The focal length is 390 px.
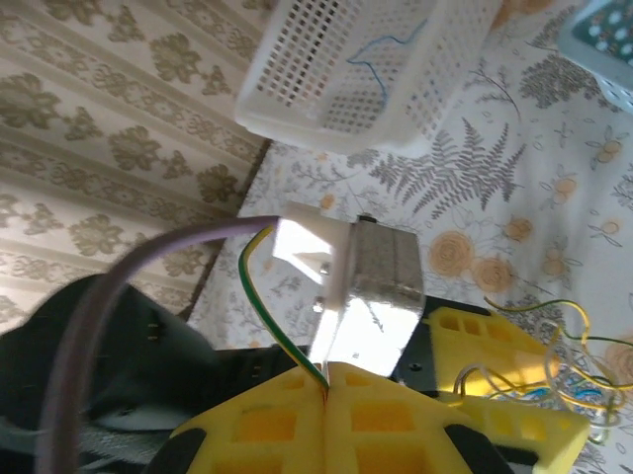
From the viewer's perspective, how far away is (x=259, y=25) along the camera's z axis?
23.22 inches

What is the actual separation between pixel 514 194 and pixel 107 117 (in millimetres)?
510

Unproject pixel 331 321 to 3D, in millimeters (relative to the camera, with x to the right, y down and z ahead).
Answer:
(4, 29, 132)

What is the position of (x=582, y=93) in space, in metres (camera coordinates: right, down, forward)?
(0.198, -0.108, 0.288)

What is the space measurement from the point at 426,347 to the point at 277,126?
27.5 cm

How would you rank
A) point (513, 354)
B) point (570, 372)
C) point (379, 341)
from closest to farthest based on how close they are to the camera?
point (379, 341)
point (513, 354)
point (570, 372)

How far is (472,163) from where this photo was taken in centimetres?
33.7

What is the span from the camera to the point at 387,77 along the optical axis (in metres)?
0.437

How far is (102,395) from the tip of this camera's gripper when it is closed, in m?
0.074

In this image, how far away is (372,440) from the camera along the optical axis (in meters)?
0.060

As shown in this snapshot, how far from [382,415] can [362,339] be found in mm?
61

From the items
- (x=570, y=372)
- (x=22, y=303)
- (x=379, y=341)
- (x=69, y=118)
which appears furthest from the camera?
(x=22, y=303)

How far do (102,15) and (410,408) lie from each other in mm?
589

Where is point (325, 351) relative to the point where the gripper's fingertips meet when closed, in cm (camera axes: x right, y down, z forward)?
(0.1, 0.6, 4.8)

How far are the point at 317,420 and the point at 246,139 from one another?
0.624 metres

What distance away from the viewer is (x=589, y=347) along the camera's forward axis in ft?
0.792

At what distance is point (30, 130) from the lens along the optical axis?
47.9cm

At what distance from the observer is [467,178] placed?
0.336m

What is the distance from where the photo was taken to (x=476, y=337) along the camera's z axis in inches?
7.19

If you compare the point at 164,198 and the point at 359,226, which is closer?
the point at 359,226

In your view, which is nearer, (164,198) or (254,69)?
(254,69)

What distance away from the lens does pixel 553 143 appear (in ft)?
0.960

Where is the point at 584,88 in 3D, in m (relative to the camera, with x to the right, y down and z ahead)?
(0.199, -0.112, 0.288)

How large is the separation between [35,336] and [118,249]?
495 millimetres

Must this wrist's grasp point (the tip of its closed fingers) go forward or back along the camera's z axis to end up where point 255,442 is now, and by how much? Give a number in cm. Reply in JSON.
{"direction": "back", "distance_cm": 3.4}

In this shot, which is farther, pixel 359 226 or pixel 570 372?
pixel 570 372

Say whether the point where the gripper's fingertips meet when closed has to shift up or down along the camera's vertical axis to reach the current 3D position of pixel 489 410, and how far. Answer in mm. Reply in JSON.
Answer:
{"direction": "down", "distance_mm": 31}
